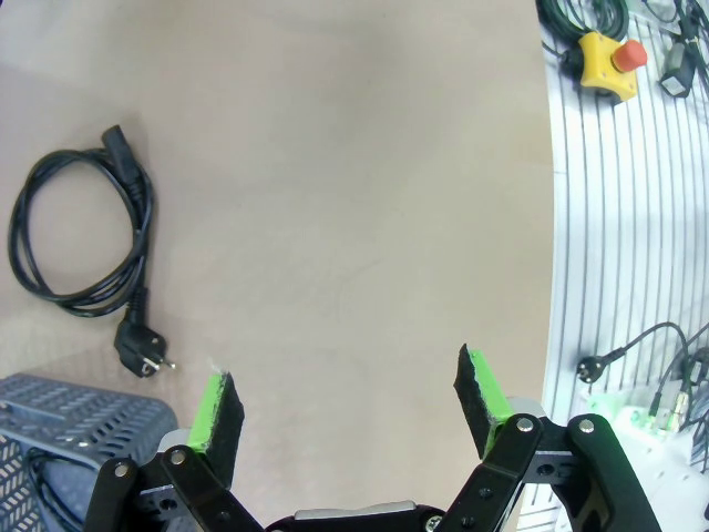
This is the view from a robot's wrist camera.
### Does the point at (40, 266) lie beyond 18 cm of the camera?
Yep

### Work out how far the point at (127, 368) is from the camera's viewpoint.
26.7 cm

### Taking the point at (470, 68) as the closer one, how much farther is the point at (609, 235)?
16.9 cm

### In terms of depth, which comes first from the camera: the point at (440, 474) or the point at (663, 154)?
The point at (440, 474)

